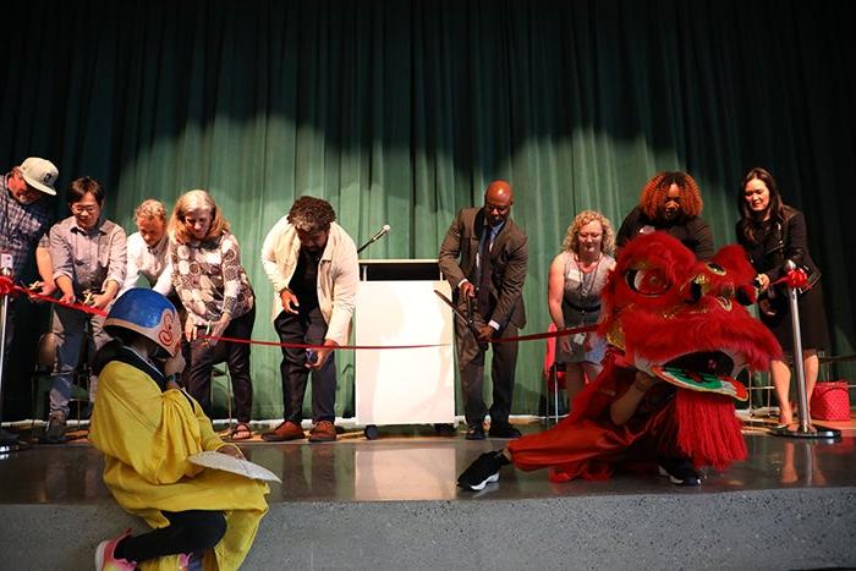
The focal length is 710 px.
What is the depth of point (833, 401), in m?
4.75
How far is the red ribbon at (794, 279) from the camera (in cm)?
375.2
